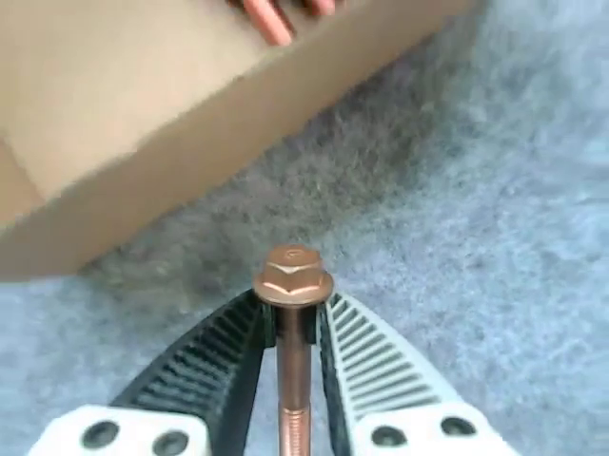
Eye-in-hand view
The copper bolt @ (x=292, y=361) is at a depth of 11 cm.
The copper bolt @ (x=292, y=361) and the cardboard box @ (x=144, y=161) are 6 cm apart.
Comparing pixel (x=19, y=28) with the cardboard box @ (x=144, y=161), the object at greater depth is pixel (x=19, y=28).
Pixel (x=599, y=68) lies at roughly 13 cm from the camera.
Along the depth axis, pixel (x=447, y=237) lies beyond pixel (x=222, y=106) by 4 cm.
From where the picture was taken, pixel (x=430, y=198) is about 14 cm away.
